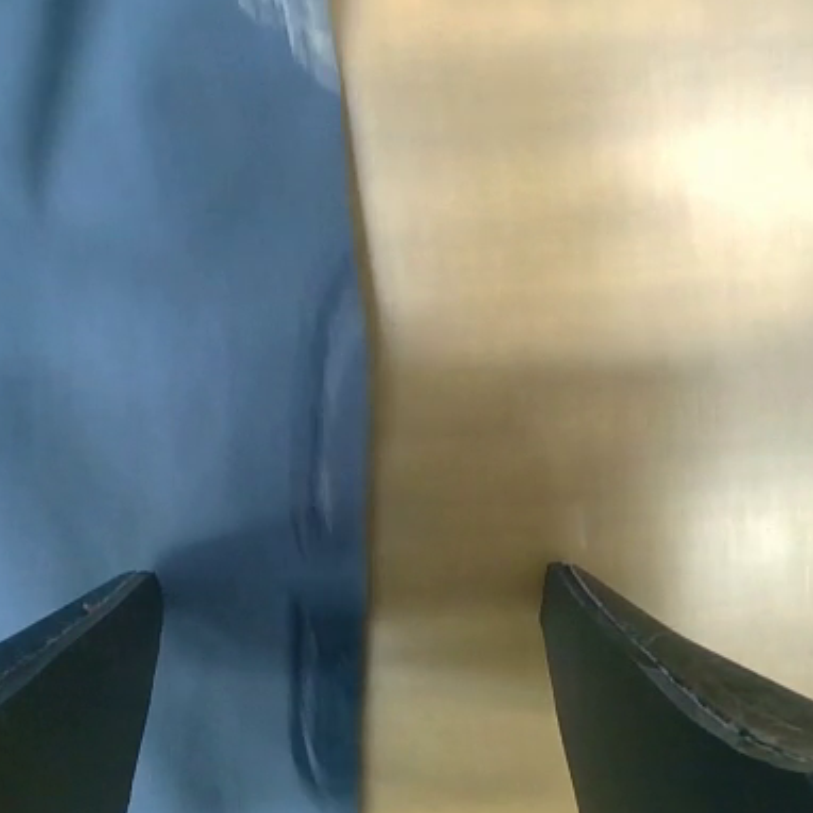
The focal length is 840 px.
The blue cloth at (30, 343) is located seven centimetres from the end effector's fingertips.
